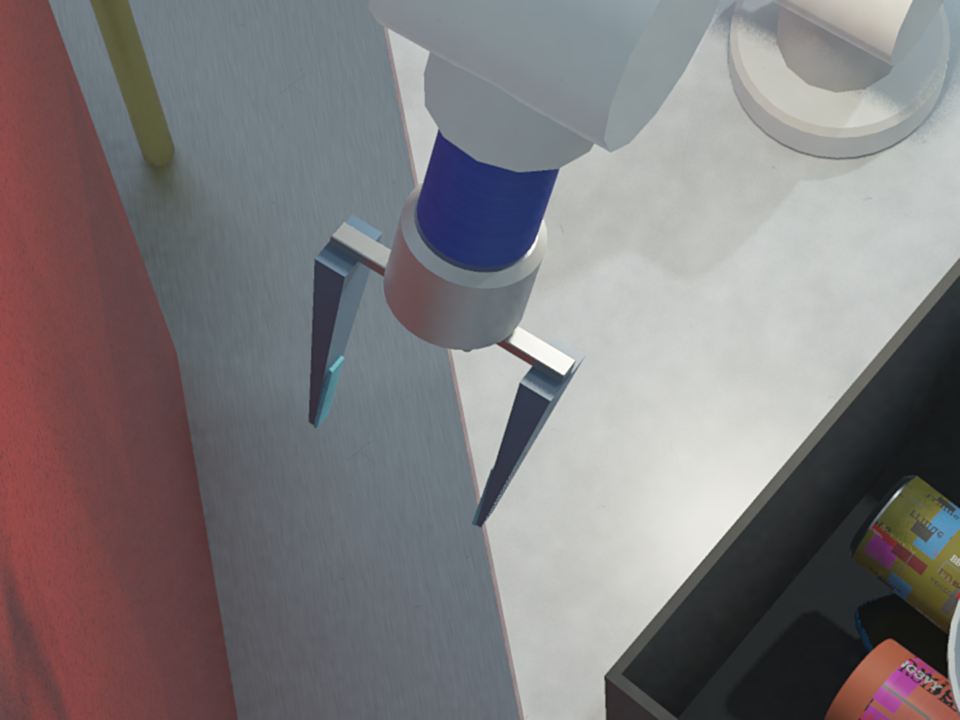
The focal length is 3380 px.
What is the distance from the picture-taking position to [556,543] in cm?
180.0

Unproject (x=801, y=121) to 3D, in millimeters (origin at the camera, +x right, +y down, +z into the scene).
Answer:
(175, -130, 1841)

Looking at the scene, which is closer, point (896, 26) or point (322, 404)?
point (322, 404)

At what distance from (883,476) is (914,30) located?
0.781 ft

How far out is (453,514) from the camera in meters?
2.714

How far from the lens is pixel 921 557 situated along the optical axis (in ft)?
5.481

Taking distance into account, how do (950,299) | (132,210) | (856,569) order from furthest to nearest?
(132,210)
(856,569)
(950,299)

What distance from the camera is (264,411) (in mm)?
2752

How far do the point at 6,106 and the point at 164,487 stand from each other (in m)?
0.628

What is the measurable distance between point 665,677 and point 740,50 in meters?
0.389

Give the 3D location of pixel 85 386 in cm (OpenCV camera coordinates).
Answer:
(-22.3, 1.5, 191.4)

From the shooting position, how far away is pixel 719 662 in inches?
69.13

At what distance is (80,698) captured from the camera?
5.213 feet

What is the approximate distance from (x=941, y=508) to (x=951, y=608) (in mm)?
50

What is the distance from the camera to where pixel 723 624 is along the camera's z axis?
1.691m

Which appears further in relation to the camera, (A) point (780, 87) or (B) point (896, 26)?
(A) point (780, 87)

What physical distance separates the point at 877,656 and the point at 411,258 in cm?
42.1

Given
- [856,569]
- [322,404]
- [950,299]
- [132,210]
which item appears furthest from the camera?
[132,210]

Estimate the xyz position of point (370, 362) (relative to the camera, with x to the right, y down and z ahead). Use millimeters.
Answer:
(-89, 2, 2763)

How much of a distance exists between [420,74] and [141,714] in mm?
390

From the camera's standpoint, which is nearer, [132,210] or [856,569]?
[856,569]

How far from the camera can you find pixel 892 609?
68.51 inches

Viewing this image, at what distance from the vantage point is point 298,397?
2.755 metres
